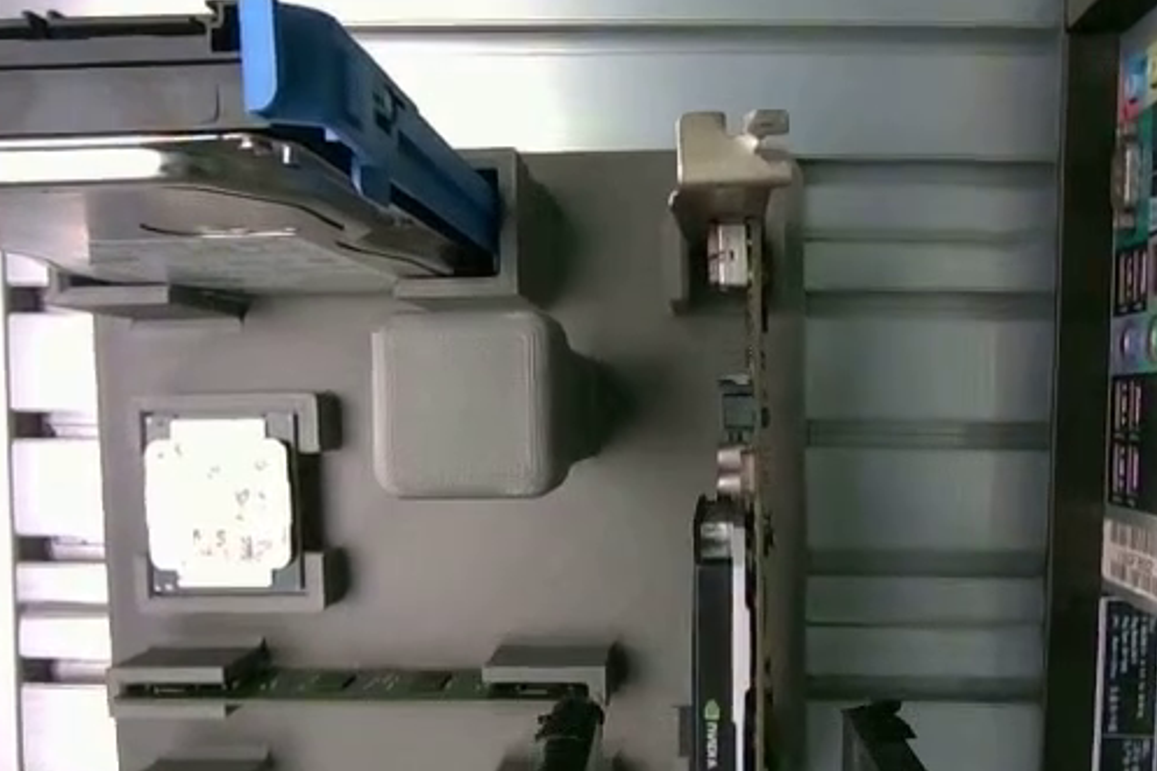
Query: I'm wondering whether the square metal CPU socket is less wide than 20 millimetres. (yes/no)
Result: No
